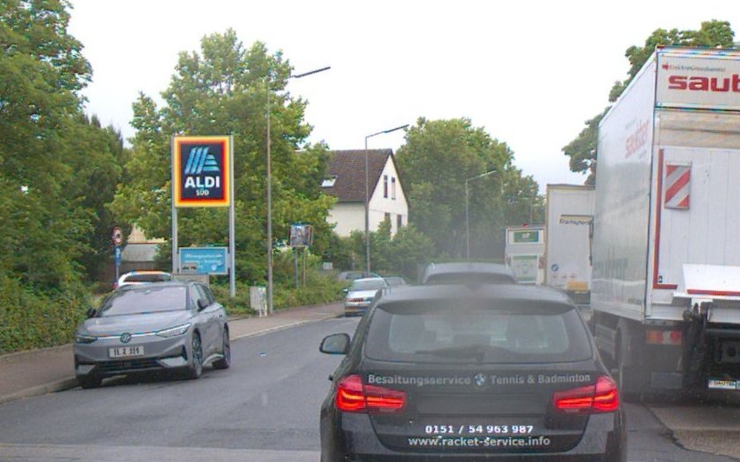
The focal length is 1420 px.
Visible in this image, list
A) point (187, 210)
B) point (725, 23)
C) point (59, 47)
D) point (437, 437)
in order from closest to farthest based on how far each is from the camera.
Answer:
point (437, 437) → point (59, 47) → point (187, 210) → point (725, 23)

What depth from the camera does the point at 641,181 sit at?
48.5 feet

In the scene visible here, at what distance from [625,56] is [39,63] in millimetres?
44996

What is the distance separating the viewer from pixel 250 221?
6152 cm

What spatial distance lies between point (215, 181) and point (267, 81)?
13.0 meters

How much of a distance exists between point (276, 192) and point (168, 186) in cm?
473

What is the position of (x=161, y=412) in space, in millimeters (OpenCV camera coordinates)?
(-2390, 1988, 16430)

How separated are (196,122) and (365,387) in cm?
5540

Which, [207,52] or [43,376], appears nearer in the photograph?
[43,376]

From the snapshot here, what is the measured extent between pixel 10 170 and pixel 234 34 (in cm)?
3600

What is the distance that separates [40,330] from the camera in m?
28.9

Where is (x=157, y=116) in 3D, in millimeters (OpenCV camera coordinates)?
(-9284, -4789, 63078)

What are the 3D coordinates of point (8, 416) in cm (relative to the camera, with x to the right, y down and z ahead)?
(-406, 200, 1626)

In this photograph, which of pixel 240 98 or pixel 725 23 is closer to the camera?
pixel 240 98

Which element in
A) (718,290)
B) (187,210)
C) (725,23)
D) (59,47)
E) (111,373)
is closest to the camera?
(718,290)

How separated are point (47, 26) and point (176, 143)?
18.3 metres

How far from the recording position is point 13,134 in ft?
94.5

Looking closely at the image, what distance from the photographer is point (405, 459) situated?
7322 mm

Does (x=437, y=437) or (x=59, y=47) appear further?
(x=59, y=47)

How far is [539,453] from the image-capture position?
7.29 metres

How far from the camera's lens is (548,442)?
733 cm

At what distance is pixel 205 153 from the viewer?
52225mm

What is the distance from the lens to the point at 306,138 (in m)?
64.3
